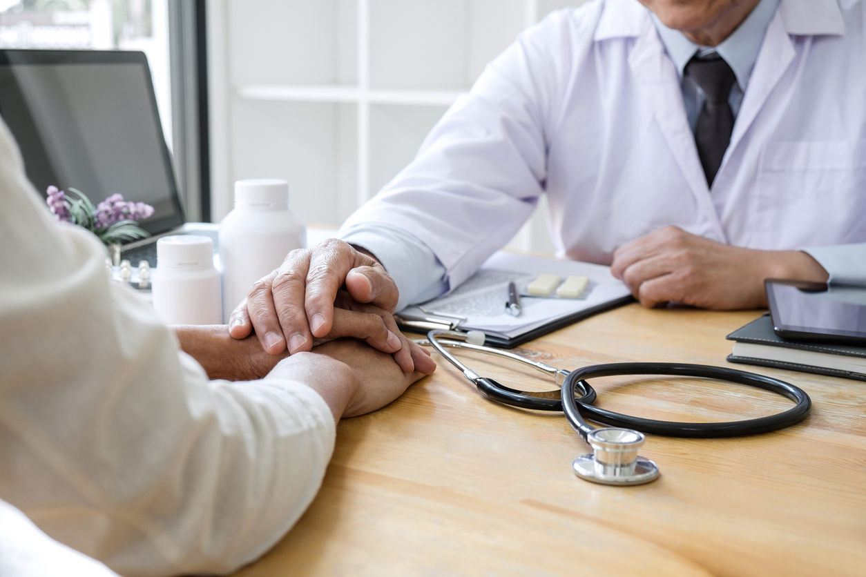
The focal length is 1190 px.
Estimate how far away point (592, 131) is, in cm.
126.5
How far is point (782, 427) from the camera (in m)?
0.768
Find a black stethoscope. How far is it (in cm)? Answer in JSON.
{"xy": [623, 426], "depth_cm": 76.1}
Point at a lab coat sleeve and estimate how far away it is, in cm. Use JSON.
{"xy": [483, 157], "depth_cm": 120.6}
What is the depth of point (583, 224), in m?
1.290
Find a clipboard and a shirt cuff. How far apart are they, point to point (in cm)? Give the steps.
Clipboard: pixel (494, 299), depth ≈ 101.6 cm
Shirt cuff: pixel (402, 261), depth ≈ 99.6 cm
Gap in the image plane ≈ 8.4 cm
Depth gap = 101.6 − 99.6 = 2.0 cm
Straight-line distance = √(gap in the image plane² + depth gap²) = √(8.4² + 2.0²) = 8.6 cm
